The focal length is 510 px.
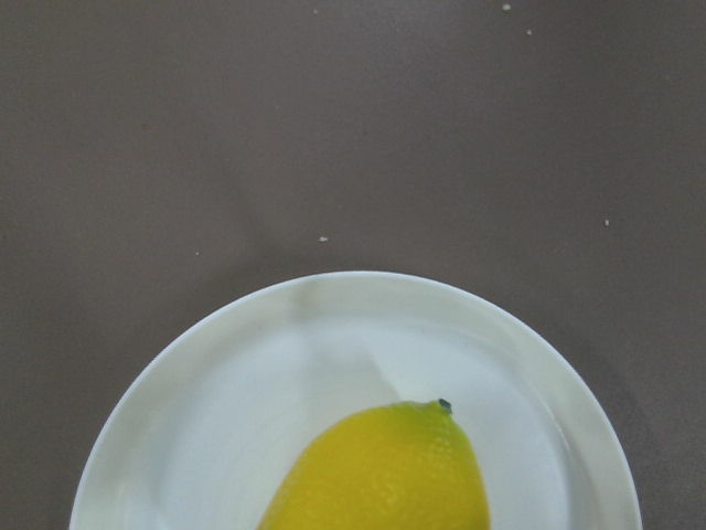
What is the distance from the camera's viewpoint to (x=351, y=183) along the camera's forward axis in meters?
0.196

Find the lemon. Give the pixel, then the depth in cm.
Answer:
(386, 470), 15.7 cm

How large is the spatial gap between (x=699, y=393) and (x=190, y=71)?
9.12 inches

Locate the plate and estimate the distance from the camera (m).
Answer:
(221, 387), 0.181 m

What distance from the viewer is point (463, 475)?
0.543 feet

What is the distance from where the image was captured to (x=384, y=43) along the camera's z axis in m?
0.201

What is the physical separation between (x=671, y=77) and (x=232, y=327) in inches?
7.79

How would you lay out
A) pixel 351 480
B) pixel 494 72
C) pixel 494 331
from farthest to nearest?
1. pixel 494 72
2. pixel 494 331
3. pixel 351 480

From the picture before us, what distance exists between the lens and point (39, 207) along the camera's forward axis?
7.52 inches

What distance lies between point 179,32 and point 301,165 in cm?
7.0

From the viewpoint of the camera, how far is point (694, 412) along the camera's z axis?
0.195 m

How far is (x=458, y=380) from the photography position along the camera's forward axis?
0.609 ft

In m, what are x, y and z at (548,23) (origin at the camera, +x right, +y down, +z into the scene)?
(0.078, -0.098, 0.205)

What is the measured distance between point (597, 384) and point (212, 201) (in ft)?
0.530

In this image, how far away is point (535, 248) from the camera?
7.77 inches

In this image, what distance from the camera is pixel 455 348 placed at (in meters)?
0.186

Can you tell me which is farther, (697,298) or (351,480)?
(697,298)

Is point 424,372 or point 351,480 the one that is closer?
point 351,480

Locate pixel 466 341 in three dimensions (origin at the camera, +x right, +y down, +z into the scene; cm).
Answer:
(4.1, 2.7, 18.4)
